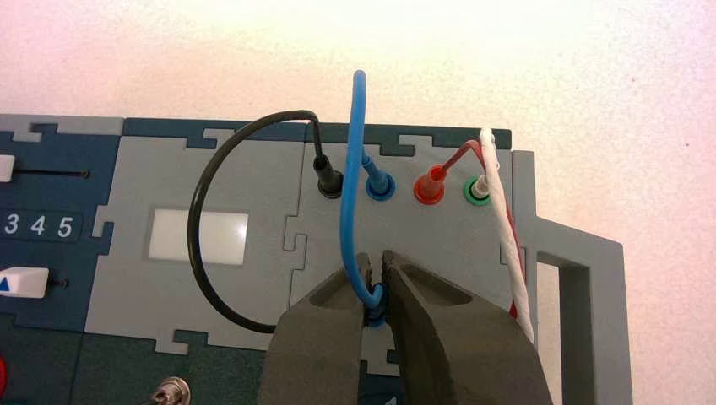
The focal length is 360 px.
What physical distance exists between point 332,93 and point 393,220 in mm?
148

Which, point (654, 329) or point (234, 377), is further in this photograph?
point (654, 329)

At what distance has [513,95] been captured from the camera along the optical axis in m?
0.264

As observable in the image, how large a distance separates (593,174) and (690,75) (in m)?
0.103

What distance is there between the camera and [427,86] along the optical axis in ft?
0.889

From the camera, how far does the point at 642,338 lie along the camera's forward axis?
9.01 inches

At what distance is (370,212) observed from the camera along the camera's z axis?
16.8 cm

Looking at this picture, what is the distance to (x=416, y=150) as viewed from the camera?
0.172 metres

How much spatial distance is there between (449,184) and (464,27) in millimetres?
174

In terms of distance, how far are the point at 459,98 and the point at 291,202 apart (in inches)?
6.47

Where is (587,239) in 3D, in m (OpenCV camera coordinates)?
(0.105, 0.016, 0.159)

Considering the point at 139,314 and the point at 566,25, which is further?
the point at 566,25

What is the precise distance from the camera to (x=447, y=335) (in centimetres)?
7.6

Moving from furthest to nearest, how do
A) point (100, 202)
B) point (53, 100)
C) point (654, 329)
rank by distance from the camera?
point (53, 100), point (654, 329), point (100, 202)

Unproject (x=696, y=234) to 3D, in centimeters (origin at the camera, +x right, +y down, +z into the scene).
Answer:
(22.9, 2.1, 23.7)

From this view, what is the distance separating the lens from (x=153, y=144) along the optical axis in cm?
18.4

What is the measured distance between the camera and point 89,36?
0.999 ft

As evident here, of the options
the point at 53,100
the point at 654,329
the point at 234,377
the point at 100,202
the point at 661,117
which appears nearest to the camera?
the point at 234,377

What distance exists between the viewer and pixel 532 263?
0.158 meters

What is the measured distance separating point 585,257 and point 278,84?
9.23 inches

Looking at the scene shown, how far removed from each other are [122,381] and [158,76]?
23.2 cm

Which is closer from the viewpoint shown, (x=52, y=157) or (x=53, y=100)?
(x=52, y=157)

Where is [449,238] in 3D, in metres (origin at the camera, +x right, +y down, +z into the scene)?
(0.044, 0.016, 0.163)
